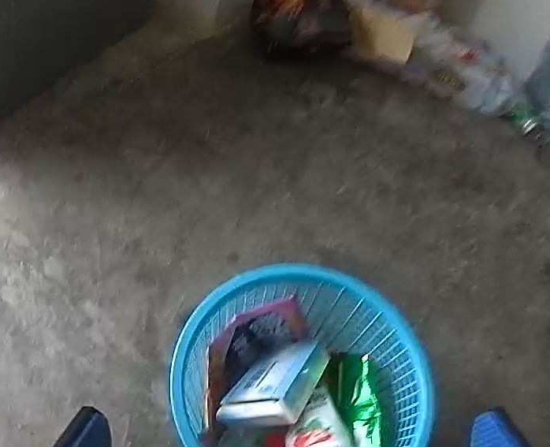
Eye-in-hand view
Prompt: Tell me the distance from the viewpoint to the bare concrete floor seen at (97, 197). (in m) Tell me briefly.
Response: Roughly 0.759 m from the viewpoint.

Prompt: Please determine how far apart the purple packet seen at (257, 336) and the pale blue carton seen at (274, 382) are. (in m) Tell me briefly.
Response: 0.062 m or so.

Prompt: How far away from the viewer does the pale blue carton seen at (274, 382) sit, in m? Tell me briefly.
Response: Depth: 0.458 m.

Prompt: For this image, determine the depth of point (505, 190). (in m) Tell me briefly.
Response: Close to 0.984 m.

